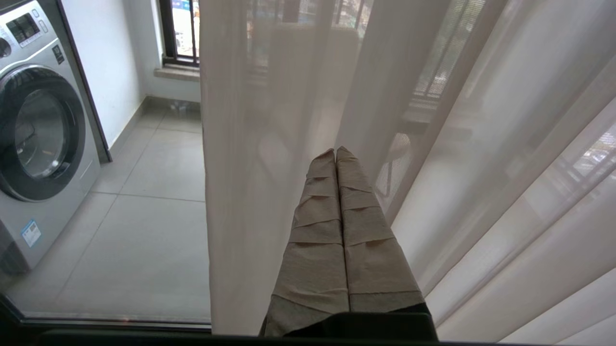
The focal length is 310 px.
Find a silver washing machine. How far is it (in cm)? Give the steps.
Position in the image: (50, 166)
Opposite edges: (50, 23), (50, 247)
Size in pixels = 247 - 23 = 224 px
Actual size ≈ 85.3 cm
Distance from the camera = focal length * actual size / size in pixels = 310 * 85.3 / 224 = 118.0 cm
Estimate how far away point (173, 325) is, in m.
1.081
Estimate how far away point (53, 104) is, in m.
1.152
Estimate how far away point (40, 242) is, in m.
1.178
